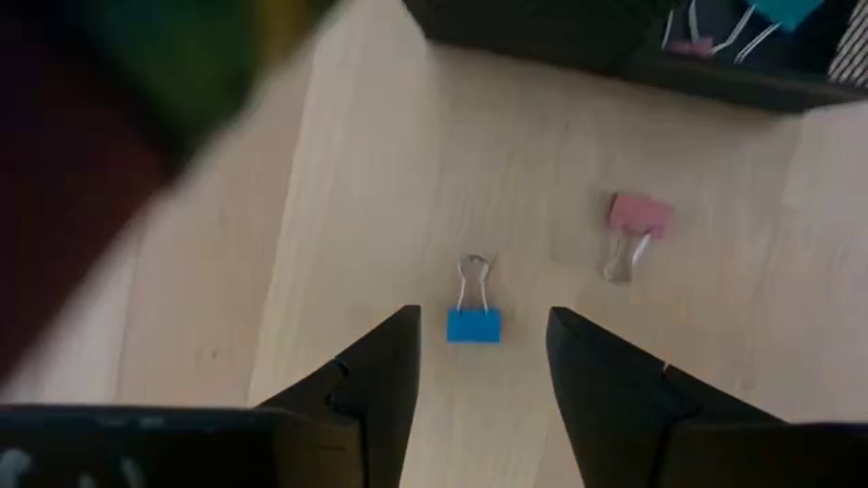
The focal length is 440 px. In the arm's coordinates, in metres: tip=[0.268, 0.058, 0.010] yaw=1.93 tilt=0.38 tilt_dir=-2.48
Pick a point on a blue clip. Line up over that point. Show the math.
Blue clip: pixel (474, 323)
Going straight down, the gripper lands at: (481, 311)
Error right in the image ≈ -0.002 m
Error up in the image ≈ -0.003 m
Image right, in the arm's axes = (cos(yaw), sin(yaw)) = (cos(1.93), sin(1.93)) = (-0.352, 0.936)
Image up, in the arm's axes = (-sin(yaw), cos(yaw)) = (-0.936, -0.352)
Move = error right × image right + error up × image up = -0.002 × (-0.352, 0.936) + (-0.003) × (-0.936, -0.352) = (0.004, -0.001) m
New position = tip + move = (0.268, 0.058) + (0.004, -0.001) = (0.272, 0.057) m
Length of the move = √(0.004² + (-0.001)²) = 0.004 m
Lined up before the move (within 0.02 m)? 0.004 < 0.02, so yes
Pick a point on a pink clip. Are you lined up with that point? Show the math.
Pink clip: pixel (634, 222)
Going straight down, the gripper lands at: (481, 311)
Error right in the image ≈ 0.045 m
Error up in the image ≈ 0.027 m
Image right, in the arm's axes = (cos(yaw), sin(yaw)) = (cos(1.93), sin(1.93)) = (-0.352, 0.936)
Image up, in the arm's axes = (-sin(yaw), cos(yaw)) = (-0.936, -0.352)
Move = error right × image right + error up × image up = 0.045 × (-0.352, 0.936) + 0.027 × (-0.936, -0.352) = (-0.041, 0.033) m
New position = tip + move = (0.268, 0.058) + (-0.041, 0.033) = (0.227, 0.091) m
Length of the move = √((-0.041)² + 0.033²) = 0.053 m
Lined up (within 0.02 m)? 0.053 ≥ 0.02, so no
